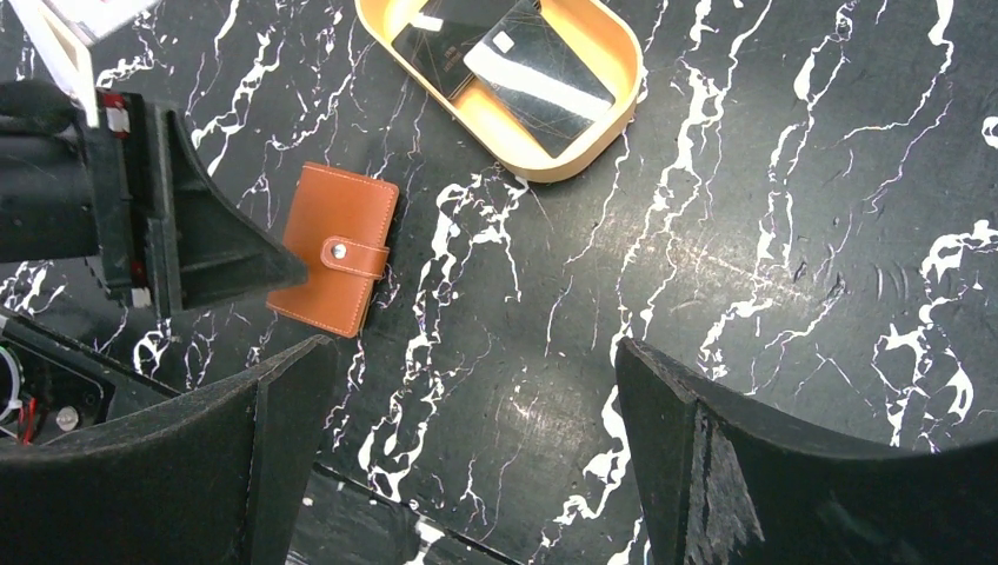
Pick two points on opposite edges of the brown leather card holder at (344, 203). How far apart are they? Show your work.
True size: about 10.3 cm
Opposite edges: (315, 324), (355, 174)
Size in pixels = sqrt((355 - 315)^2 + (324 - 174)^2) = 155 px
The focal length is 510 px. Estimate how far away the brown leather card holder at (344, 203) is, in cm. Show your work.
Distance = focal length * true size / size in pixels = 510 * 10.3 / 155 = 33.9 cm
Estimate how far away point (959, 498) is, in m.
0.04
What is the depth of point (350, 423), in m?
0.35
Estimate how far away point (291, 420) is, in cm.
11.1
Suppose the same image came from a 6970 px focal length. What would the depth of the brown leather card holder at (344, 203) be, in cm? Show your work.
Distance = focal length * true size / size in pixels = 6970 * 10.3 / 155 = 463.2 cm
